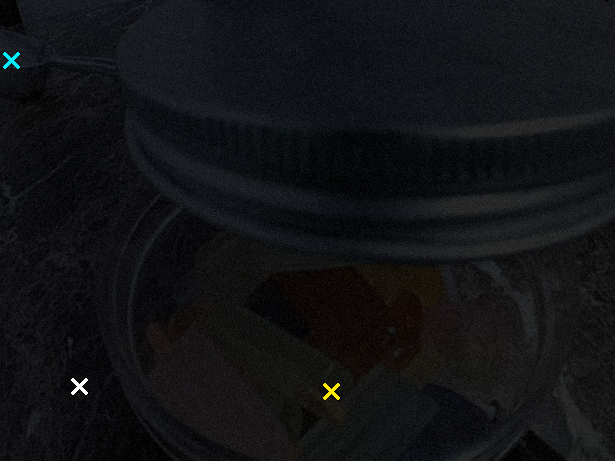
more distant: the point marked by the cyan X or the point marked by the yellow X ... point marked by the cyan X
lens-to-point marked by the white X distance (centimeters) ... 11.5
